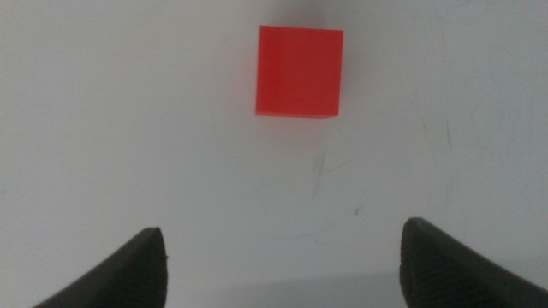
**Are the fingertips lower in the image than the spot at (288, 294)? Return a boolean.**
False

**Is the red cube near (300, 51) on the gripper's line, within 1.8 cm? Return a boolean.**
False

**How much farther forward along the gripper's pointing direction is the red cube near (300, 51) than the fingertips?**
~12.2 cm

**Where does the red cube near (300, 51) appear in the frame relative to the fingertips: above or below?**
Above

